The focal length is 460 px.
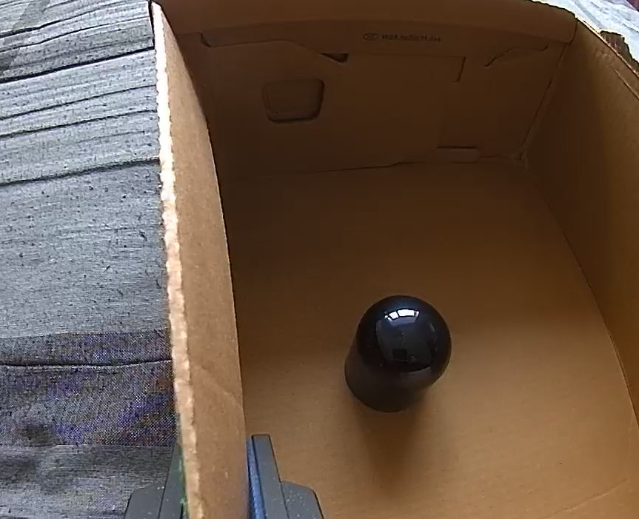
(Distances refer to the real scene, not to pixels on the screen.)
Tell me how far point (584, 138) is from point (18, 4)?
532 millimetres

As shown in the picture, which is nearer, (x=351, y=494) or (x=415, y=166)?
(x=351, y=494)

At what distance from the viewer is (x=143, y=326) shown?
0.619 feet

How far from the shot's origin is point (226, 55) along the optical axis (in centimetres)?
18.5

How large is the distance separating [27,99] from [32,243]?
5.85 inches

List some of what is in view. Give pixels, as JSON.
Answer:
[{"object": "open cardboard box", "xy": [203, 266]}]

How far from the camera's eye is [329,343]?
195 mm

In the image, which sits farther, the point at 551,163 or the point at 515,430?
the point at 551,163

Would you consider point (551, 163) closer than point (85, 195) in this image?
No

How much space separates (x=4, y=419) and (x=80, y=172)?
148 mm

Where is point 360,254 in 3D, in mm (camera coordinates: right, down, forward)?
(20, -3, 223)

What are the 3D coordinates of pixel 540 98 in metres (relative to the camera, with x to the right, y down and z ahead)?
(0.137, -0.100, 0.243)

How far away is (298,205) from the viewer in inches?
9.26

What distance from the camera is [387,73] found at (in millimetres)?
214

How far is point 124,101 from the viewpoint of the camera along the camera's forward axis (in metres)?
0.277

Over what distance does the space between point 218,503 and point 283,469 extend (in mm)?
101

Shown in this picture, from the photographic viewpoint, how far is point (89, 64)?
0.305 m

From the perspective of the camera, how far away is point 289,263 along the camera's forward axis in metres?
0.215
